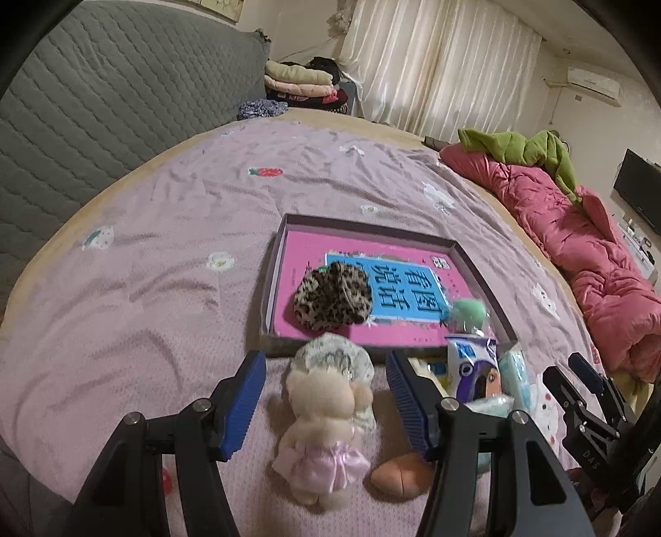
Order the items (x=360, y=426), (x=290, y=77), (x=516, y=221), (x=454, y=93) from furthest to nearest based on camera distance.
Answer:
(x=454, y=93) > (x=290, y=77) > (x=516, y=221) > (x=360, y=426)

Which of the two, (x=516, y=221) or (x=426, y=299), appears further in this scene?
(x=516, y=221)

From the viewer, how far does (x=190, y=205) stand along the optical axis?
0.38 metres

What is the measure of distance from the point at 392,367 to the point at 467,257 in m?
0.36

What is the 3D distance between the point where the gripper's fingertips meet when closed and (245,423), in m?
0.06

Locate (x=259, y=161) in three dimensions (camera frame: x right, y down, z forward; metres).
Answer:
(-0.168, -0.312, 0.549)

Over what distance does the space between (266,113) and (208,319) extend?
1289mm

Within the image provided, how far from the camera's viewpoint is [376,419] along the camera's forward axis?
0.21 meters

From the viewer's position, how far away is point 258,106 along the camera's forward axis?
3.481ft

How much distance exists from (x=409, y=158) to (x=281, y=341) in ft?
3.01

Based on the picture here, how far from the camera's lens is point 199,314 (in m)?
0.25

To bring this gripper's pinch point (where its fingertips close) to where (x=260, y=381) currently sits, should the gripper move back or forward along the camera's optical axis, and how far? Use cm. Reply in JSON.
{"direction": "back", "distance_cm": 2.4}

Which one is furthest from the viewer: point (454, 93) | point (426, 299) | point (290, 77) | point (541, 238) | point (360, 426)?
point (454, 93)

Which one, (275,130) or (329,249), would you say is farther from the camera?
(275,130)

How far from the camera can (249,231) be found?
0.36 m

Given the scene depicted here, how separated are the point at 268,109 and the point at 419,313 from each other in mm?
1356

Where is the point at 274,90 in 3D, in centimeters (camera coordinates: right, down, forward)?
(-38.3, -142.6, 138.4)

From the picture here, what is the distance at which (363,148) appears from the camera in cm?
77.8

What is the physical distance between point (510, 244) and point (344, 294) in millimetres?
566

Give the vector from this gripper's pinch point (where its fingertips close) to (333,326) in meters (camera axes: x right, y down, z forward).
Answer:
(0.006, 0.003, 0.126)

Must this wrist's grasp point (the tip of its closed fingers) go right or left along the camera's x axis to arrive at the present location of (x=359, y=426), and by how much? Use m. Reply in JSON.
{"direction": "right", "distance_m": 0.025}

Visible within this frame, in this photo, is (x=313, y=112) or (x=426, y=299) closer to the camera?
(x=426, y=299)

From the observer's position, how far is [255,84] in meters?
1.11

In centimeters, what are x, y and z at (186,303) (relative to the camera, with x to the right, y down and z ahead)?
(-16.0, 1.6, 25.5)

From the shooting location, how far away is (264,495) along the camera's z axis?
0.470ft

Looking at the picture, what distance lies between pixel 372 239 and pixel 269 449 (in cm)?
33.8

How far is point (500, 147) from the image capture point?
0.78m
